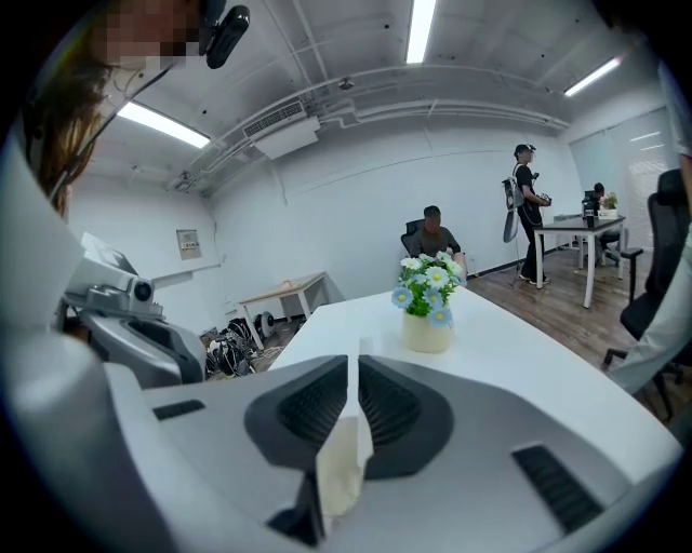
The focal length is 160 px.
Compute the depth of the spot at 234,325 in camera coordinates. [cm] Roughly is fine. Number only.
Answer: 214
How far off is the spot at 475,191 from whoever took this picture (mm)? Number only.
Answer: 2146
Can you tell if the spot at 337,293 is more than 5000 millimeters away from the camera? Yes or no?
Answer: No
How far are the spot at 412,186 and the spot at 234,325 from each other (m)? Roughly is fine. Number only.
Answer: 3.50
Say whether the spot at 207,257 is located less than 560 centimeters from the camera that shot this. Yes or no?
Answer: Yes
